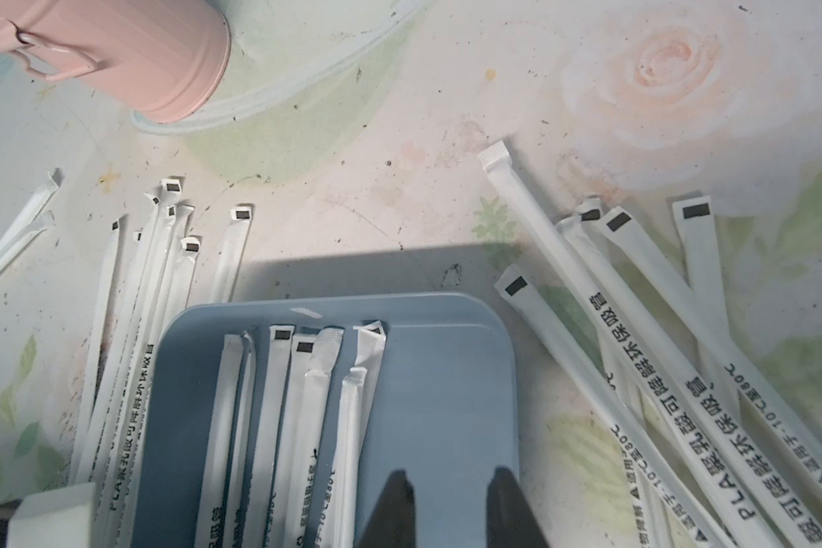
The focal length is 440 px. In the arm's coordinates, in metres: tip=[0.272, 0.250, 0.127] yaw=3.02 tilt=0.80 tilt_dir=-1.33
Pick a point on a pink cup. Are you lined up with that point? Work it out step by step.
Pink cup: pixel (88, 7)
Going straight down, the gripper lands at: (532, 423)
Error right in the picture ~ -0.219 m
Error up in the picture ~ 0.202 m
Picture right, in the arm's axes = (cos(yaw), sin(yaw)) = (cos(3.02), sin(3.02)) = (-0.993, 0.121)
Picture up, in the arm's axes = (-sin(yaw), cos(yaw)) = (-0.121, -0.993)
Move = error right * picture right + error up * picture up = -0.219 * (-0.993, 0.121) + 0.202 * (-0.121, -0.993) = (0.193, -0.227) m
Target = tip + move = (0.272, 0.250) + (0.193, -0.227) = (0.465, 0.023) m
Distance to move = sqrt(0.193**2 + (-0.227)**2) = 0.298 m
Lined up (within 0.02 m)? 0.298 >= 0.02, so no
